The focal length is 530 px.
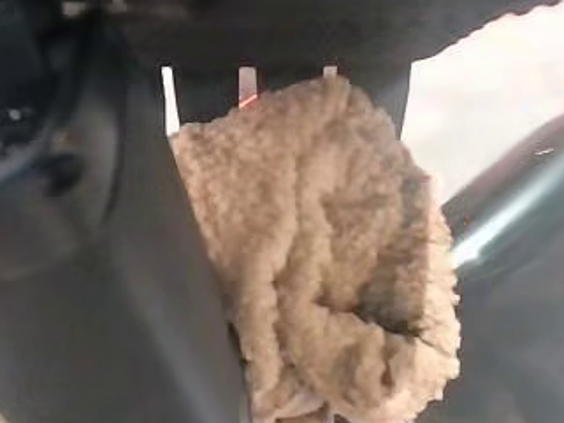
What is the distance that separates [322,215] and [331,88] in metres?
0.021

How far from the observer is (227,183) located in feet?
0.283

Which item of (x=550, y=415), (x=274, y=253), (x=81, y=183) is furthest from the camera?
(x=550, y=415)

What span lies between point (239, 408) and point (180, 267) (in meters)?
0.029

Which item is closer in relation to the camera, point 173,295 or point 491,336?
point 173,295

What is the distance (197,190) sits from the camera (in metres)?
0.086

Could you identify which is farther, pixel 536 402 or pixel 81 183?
pixel 536 402

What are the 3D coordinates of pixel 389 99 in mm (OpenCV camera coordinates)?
(20, -21, 100)

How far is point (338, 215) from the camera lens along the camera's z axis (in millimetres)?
90

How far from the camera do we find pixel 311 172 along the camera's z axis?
0.088m

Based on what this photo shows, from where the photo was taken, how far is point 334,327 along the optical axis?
3.35 inches

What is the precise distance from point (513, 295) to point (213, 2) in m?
0.134

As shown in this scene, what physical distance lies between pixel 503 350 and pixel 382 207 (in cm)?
8.1

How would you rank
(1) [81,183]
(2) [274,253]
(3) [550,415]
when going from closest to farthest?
(1) [81,183]
(2) [274,253]
(3) [550,415]

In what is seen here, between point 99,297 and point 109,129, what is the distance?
0.020 m

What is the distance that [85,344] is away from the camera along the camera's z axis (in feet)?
0.208

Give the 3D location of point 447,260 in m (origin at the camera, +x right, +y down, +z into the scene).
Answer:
(0.028, 0.008, 0.093)

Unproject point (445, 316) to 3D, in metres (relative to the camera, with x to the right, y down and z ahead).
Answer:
(0.027, 0.017, 0.090)

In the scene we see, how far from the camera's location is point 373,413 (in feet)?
0.276

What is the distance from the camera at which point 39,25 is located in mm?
53

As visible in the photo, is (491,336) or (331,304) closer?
(331,304)

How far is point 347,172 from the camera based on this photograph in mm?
90

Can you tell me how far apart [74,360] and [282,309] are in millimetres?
33
